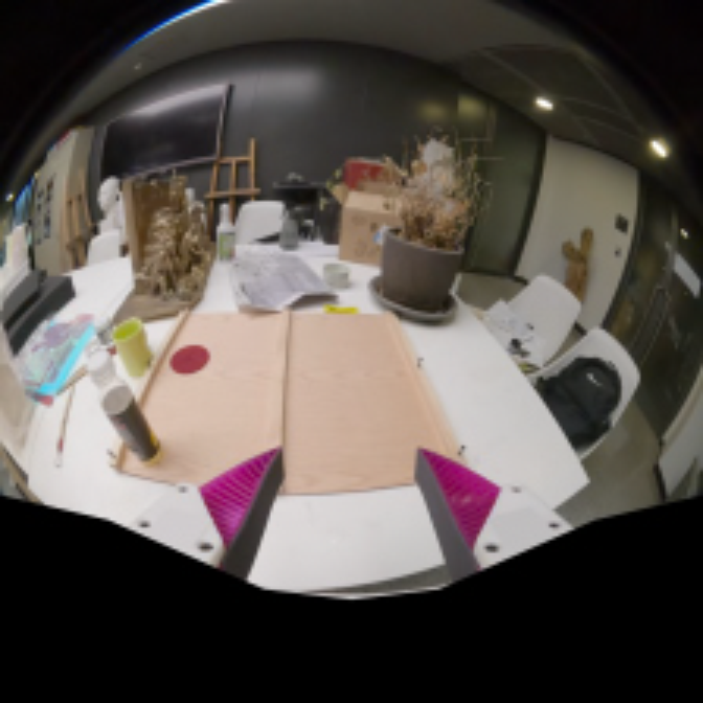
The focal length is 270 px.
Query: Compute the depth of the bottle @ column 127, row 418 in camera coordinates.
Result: Approx. 24.2 cm.
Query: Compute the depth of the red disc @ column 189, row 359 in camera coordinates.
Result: Approx. 49.3 cm.
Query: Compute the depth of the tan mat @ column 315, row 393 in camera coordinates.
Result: Approx. 47.7 cm.
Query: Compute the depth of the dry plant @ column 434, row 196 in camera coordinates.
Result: Approx. 64.8 cm.
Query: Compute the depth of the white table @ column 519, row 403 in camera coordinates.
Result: Approx. 51.7 cm.
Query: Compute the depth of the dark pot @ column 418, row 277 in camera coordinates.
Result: Approx. 66.7 cm.
